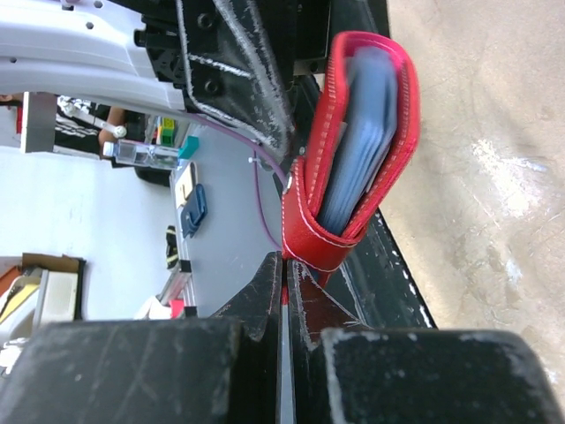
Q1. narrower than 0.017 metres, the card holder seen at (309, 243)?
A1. nope

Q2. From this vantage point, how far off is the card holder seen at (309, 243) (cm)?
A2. 12.4 centimetres

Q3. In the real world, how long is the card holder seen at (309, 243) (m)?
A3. 0.085 metres

